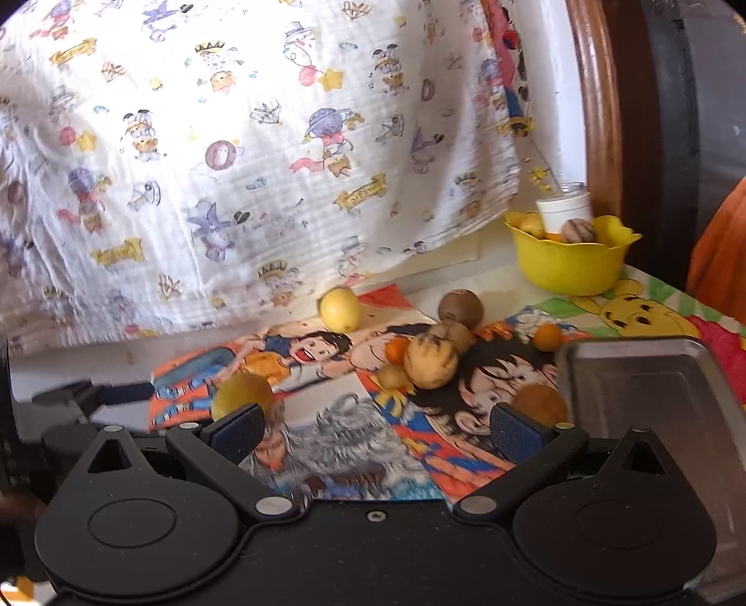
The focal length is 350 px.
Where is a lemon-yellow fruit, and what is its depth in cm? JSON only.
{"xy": [340, 310], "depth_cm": 43.9}
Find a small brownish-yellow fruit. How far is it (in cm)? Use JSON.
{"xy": [431, 358], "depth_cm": 32.8}
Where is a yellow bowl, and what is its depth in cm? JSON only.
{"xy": [586, 268], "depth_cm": 40.7}
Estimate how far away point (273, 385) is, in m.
0.377
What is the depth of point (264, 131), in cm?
33.0
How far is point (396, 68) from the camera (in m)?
0.346
